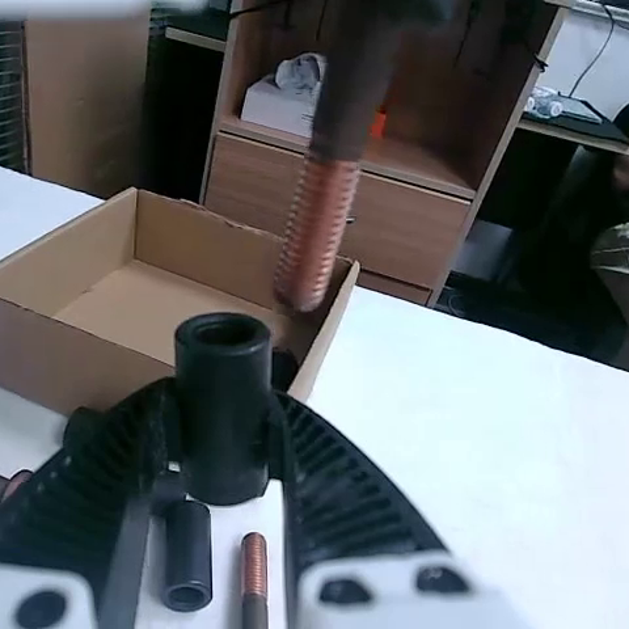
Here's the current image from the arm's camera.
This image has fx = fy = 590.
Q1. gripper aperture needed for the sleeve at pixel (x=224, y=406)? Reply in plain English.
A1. 2.2 cm or so.

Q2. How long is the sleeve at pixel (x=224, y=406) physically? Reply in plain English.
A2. Around 4.2 cm long.

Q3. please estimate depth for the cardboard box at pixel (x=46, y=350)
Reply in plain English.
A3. Looks like 25.5 cm.

